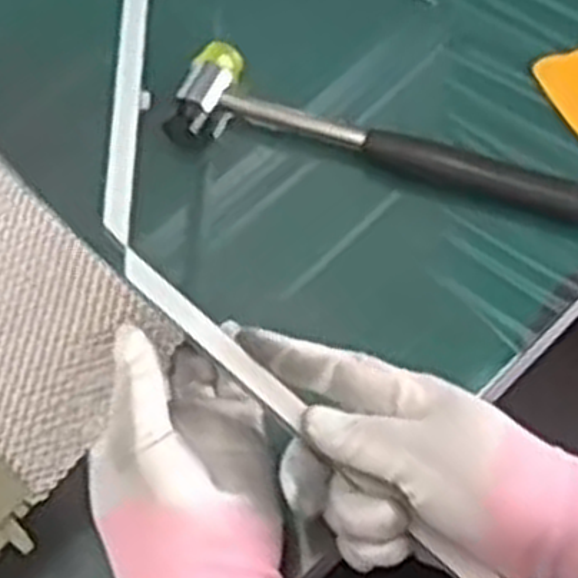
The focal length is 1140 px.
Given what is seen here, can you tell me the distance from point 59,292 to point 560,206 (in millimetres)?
255

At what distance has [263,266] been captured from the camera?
716mm

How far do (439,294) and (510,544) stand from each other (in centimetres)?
27.7

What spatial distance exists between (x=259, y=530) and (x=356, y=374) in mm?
77

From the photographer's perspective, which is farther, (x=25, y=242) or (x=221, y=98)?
(x=221, y=98)

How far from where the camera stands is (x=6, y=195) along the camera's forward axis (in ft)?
1.801

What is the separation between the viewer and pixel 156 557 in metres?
0.465

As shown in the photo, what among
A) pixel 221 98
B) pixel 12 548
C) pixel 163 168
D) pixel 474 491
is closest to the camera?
pixel 474 491

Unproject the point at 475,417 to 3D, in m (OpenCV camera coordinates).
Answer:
(0.078, 0.053, 0.471)

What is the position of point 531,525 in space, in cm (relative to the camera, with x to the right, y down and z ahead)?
(9.8, 9.6, 45.7)

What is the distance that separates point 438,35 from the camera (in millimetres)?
1011

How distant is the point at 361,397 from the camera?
493mm

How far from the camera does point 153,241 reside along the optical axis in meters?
0.703

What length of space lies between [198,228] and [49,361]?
0.204 m

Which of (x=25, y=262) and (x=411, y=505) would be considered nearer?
(x=411, y=505)

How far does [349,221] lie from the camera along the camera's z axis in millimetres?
713

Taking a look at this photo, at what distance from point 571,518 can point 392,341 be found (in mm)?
277

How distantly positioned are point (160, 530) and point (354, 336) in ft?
0.925

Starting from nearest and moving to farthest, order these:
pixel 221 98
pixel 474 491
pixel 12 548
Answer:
pixel 474 491
pixel 12 548
pixel 221 98

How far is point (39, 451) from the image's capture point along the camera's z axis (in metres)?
0.516

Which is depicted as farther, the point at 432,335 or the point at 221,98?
the point at 432,335

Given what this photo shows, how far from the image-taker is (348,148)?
615mm

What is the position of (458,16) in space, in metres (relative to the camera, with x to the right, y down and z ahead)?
(0.150, -0.241, 0.995)
